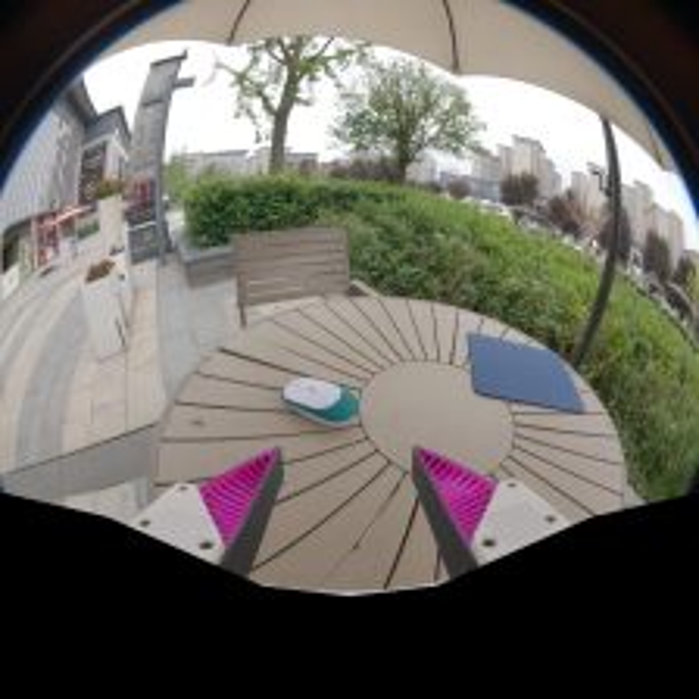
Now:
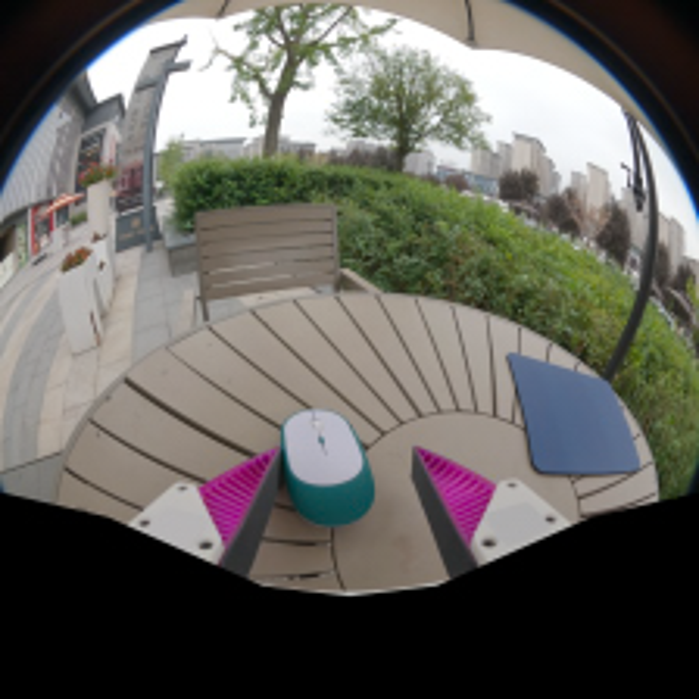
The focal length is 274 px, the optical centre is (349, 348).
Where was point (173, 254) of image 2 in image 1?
[191, 267]
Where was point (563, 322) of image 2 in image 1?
[547, 318]
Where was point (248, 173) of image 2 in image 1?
[258, 190]
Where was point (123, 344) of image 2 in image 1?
[149, 350]
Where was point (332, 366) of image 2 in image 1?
[351, 340]
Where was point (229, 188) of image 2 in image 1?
[241, 205]
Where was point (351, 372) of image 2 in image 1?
[362, 343]
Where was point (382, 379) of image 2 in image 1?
[381, 346]
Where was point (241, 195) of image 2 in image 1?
[253, 211]
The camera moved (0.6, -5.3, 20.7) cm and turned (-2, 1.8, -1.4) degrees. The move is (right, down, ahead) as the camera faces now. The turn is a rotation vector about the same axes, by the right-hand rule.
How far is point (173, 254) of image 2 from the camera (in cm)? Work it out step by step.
Same point in image 1: (191, 267)
Lens distortion: too large to triangulate
Depth by eye ≈ 220.5 cm
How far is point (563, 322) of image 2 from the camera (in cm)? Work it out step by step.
Same point in image 1: (547, 318)
Lens distortion: too large to triangulate
Depth by eye ≈ 107.0 cm
